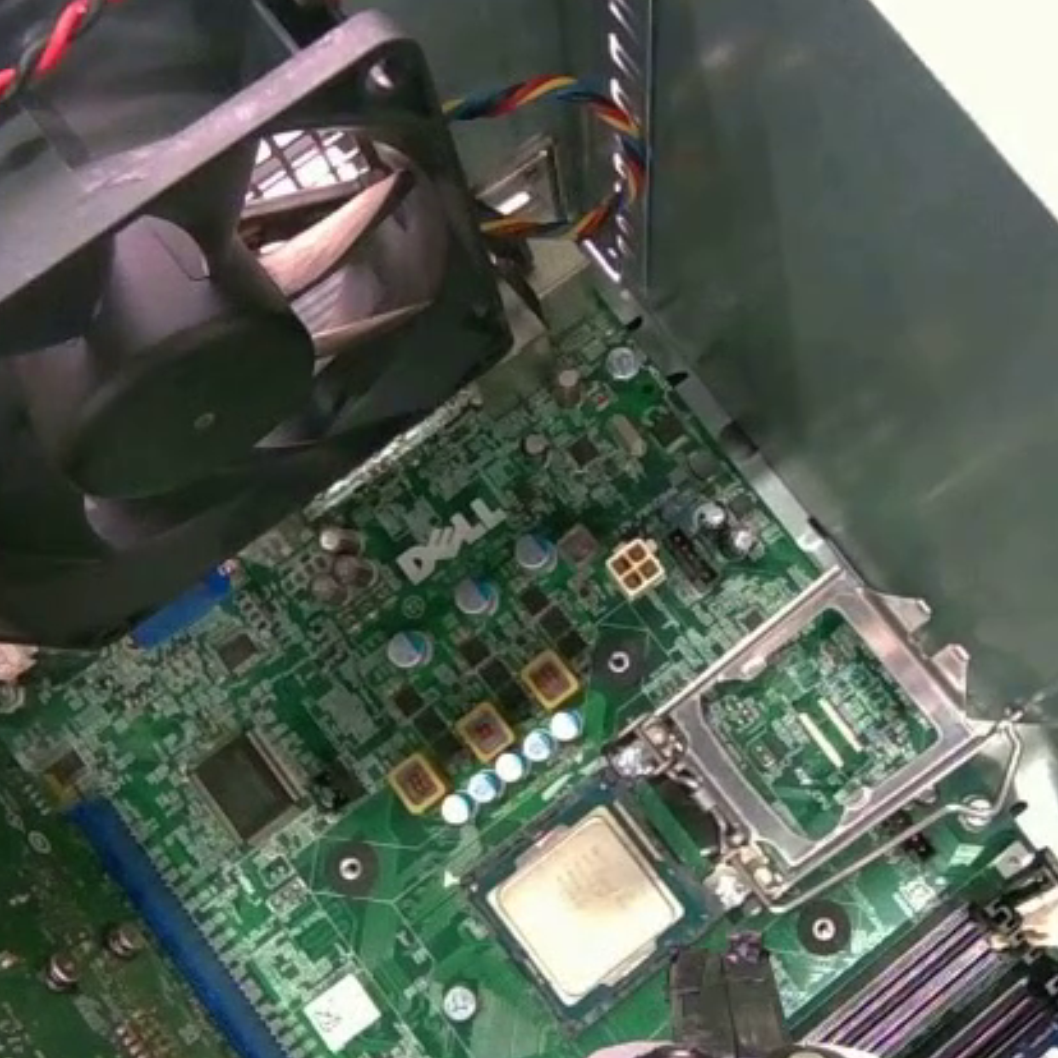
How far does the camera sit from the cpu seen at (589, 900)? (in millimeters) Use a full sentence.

The z-distance from the camera to the cpu seen at (589, 900) is 219 millimeters.

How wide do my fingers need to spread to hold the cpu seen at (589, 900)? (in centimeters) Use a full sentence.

The width across the cpu seen at (589, 900) works out to 3.3 centimeters.

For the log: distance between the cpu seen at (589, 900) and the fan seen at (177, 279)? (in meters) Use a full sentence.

From the cpu seen at (589, 900) to the fan seen at (177, 279) it is 0.151 meters.

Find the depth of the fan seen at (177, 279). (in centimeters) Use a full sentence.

The depth of the fan seen at (177, 279) is 12.3 centimeters.

